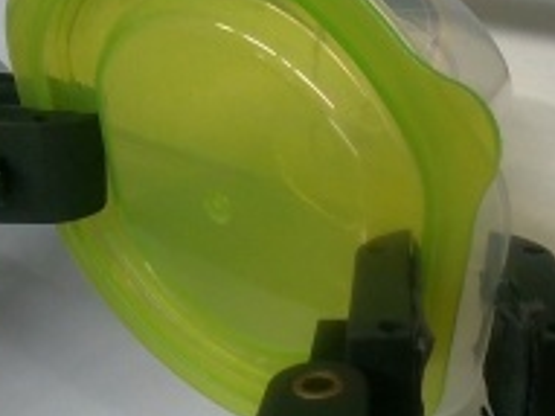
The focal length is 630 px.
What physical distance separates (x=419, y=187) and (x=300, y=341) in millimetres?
52

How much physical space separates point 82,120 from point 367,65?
56 millimetres

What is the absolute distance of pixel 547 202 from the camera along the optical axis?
163mm

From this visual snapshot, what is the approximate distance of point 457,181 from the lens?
96mm

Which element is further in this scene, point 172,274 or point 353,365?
point 172,274

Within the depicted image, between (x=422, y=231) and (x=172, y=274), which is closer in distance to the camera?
(x=422, y=231)

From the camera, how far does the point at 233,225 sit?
132mm

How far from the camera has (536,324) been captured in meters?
0.072

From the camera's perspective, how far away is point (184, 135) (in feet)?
0.419

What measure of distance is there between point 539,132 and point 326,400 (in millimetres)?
137

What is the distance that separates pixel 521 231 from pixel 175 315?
0.091 metres

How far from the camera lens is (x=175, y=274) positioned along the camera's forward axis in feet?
0.484

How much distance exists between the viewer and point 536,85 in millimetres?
186

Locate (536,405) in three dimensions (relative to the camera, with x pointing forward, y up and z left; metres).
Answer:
(0.070, -0.023, -0.031)

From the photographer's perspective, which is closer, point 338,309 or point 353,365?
point 353,365

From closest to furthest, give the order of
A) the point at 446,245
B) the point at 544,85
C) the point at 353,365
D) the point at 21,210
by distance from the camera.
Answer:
1. the point at 353,365
2. the point at 446,245
3. the point at 21,210
4. the point at 544,85

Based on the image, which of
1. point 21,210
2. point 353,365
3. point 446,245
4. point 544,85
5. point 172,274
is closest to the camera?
point 353,365

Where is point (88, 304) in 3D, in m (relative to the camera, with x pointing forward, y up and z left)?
(0.225, -0.033, 0.062)

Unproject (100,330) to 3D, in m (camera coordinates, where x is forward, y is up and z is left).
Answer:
(0.216, -0.040, 0.057)

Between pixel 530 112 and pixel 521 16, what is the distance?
0.042 meters

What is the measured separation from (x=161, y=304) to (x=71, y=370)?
0.245 feet

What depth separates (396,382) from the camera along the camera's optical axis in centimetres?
7.2

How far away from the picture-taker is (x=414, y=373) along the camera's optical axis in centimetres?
7.2
